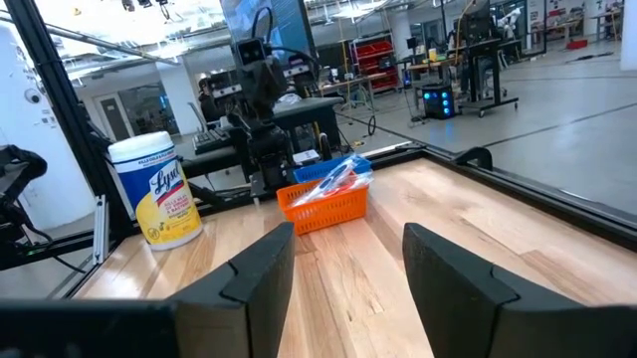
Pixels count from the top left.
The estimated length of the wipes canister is 21 centimetres.
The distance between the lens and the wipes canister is 56 centimetres.
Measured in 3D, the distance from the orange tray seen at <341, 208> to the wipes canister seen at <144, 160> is 35 centimetres.
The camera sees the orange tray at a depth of 53 centimetres.
